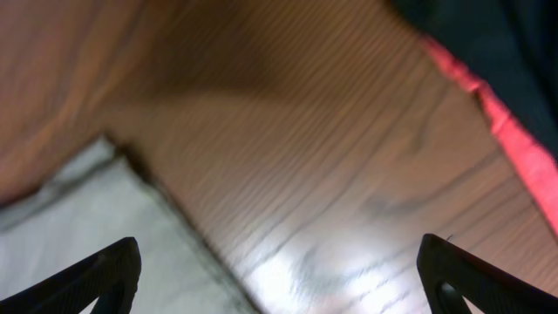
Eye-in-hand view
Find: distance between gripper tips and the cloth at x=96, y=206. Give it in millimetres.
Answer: roughly 165 mm
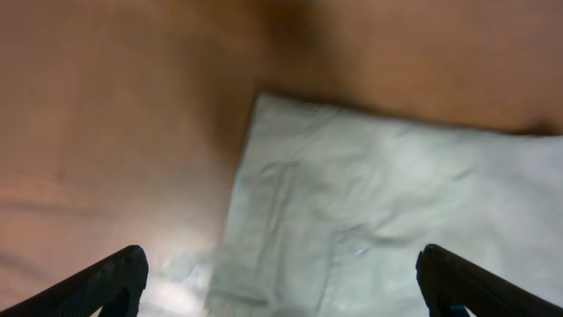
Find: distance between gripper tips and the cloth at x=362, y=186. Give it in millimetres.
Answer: roughly 226 mm
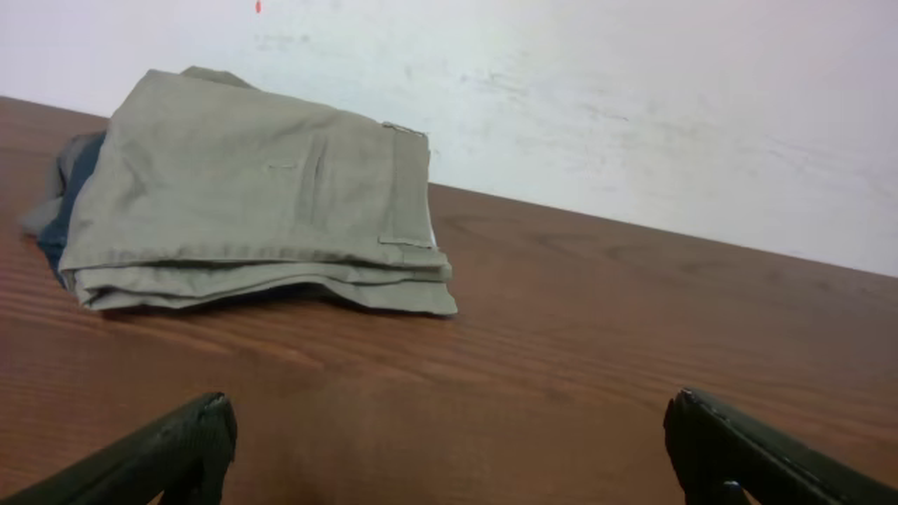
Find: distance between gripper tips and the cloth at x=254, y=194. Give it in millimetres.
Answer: roughly 295 mm
